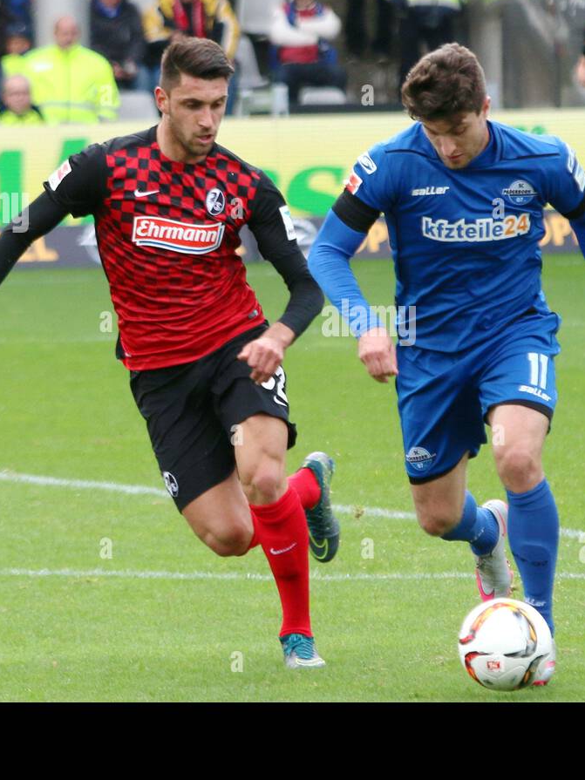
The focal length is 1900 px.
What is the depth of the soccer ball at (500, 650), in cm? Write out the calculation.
Opposite edges: (457, 645), (555, 644)
True size ~ 27.9 cm
Size in the image = sqrt((555 - 457)**2 + (645 - 644)**2) = 98 px
Depth = focal length * true size / size in the image = 1900 * 27.9 / 98 = 540.9 cm
